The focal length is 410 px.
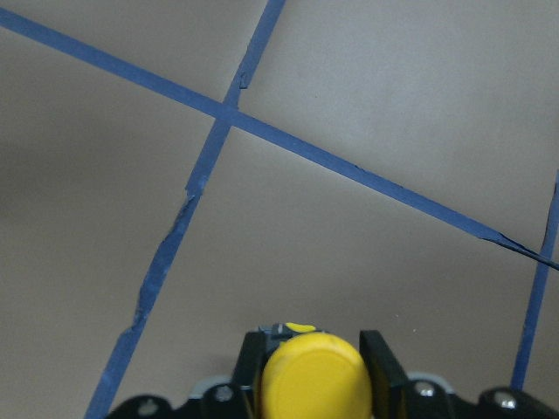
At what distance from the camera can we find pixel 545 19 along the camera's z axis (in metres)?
0.32

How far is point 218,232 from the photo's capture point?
0.23 meters

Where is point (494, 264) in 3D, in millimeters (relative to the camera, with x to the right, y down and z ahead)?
(145, 38, 276)

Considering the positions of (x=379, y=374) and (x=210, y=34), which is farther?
(x=210, y=34)

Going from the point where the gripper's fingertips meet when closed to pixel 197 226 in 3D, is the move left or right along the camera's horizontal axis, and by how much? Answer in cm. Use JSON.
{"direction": "left", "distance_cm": 5.9}

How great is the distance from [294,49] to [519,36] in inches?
7.15

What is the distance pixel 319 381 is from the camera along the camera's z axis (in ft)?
0.44

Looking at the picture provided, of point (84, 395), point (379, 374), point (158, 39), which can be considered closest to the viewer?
point (379, 374)

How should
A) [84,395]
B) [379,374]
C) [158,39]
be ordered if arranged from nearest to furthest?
1. [379,374]
2. [84,395]
3. [158,39]

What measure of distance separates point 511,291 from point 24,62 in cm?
33.1

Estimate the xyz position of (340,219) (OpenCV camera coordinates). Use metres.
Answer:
(0.037, 0.006, 0.253)

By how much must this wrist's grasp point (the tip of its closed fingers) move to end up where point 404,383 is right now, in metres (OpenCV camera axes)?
(0.023, -0.008, -0.046)

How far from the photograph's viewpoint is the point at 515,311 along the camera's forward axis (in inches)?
10.83

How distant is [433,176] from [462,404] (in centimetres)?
18.4

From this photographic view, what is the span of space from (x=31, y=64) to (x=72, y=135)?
4.5 centimetres

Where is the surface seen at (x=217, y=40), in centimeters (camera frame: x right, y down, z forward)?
(-3.9, -10.3, 24.8)

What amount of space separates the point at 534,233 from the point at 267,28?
0.23 m

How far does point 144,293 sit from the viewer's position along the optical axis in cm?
21.9

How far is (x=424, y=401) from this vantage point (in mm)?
106

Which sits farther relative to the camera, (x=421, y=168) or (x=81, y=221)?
(x=421, y=168)

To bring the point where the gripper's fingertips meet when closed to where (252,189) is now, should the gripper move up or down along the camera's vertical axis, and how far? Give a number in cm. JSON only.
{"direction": "up", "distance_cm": 6.9}

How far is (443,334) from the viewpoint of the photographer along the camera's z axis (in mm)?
260

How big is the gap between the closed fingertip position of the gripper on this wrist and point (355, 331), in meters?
0.09

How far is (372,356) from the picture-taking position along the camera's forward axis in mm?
136

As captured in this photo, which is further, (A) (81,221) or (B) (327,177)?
(B) (327,177)

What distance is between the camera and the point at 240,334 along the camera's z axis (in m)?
0.23

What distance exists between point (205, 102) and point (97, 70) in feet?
0.20
